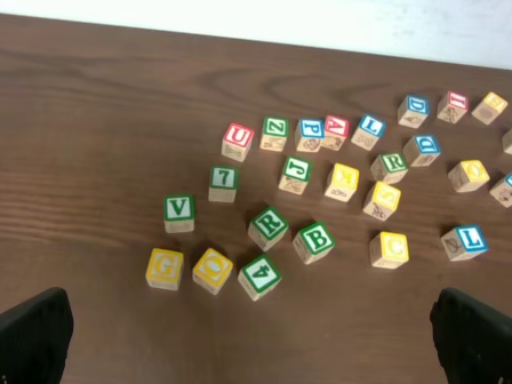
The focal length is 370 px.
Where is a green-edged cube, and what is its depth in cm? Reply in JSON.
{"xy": [260, 276], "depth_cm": 36.2}
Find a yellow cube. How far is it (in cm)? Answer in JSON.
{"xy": [214, 268], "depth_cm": 36.0}
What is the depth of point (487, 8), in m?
0.544
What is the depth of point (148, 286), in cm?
37.2
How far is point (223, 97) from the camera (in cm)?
51.5
